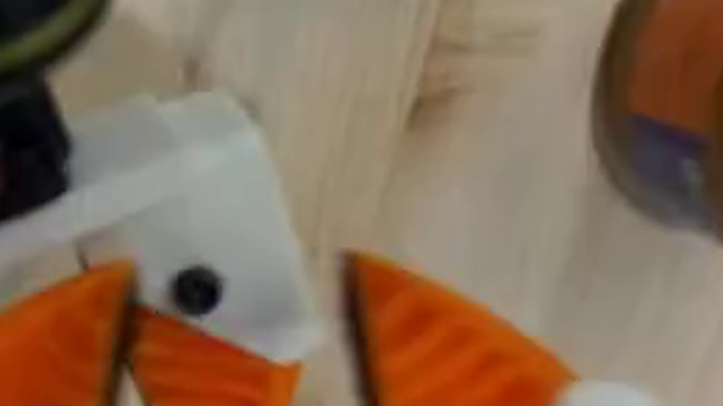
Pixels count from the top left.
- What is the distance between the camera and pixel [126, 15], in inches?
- I'd say 13.8 inches.
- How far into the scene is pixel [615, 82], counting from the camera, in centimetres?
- Estimated at 41.5 centimetres.
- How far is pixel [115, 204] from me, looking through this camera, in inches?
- 6.7 inches from the camera.
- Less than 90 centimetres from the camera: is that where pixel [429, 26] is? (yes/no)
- Yes
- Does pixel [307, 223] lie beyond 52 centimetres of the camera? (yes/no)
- No
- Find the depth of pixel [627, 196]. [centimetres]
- Depth: 45.3 centimetres.
